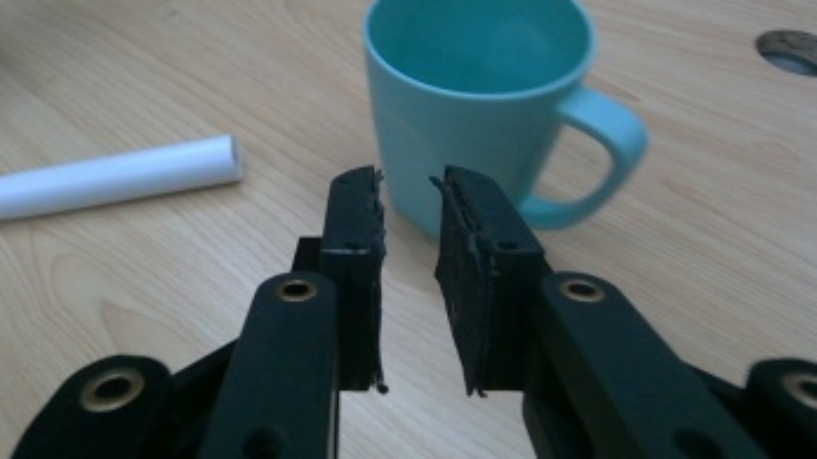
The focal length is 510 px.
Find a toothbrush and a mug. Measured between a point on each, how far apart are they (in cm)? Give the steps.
Toothbrush: at (90, 182), depth ≈ 26.5 cm
Mug: at (474, 81), depth ≈ 25.2 cm
Offset in the image plane ≈ 20.3 cm
Depth offset = 26.5 - 25.2 = 1.3 cm
Total distance = sqrt(offset in the image plane^2 + depth offset^2) = sqrt(20.3^2 + 1.3^2) = 20.3 cm
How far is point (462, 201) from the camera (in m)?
0.093
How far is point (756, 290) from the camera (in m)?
0.224
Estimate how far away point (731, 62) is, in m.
0.322
